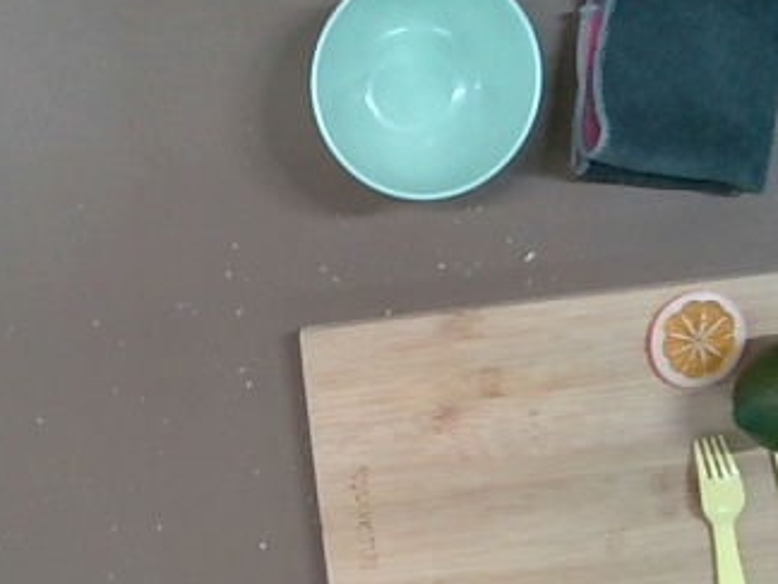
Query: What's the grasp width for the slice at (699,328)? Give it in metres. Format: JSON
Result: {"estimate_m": 0.057}
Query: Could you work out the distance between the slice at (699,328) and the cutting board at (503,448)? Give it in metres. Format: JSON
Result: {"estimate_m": 0.135}
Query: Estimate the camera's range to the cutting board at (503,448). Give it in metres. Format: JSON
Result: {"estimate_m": 0.565}
